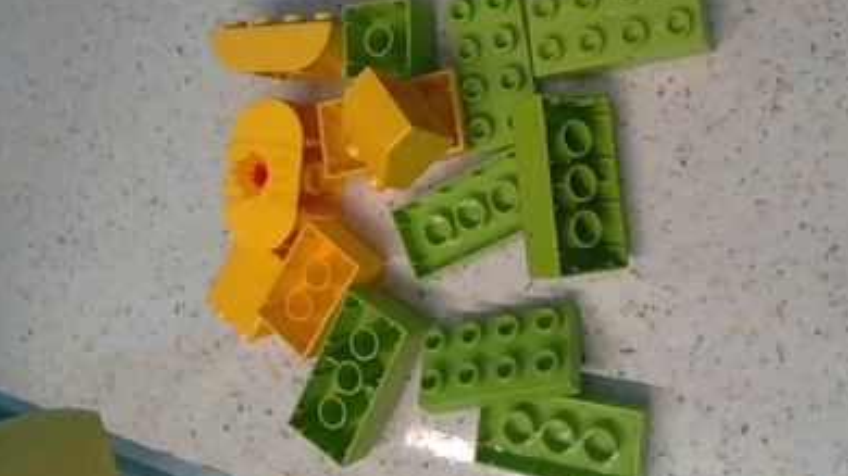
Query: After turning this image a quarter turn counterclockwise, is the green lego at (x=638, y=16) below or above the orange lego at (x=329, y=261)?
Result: above
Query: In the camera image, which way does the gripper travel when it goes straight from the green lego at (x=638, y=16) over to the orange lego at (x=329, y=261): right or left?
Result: left
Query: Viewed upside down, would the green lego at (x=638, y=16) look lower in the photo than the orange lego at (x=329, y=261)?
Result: yes
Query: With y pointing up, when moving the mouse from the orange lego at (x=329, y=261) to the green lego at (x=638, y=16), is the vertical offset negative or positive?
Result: positive
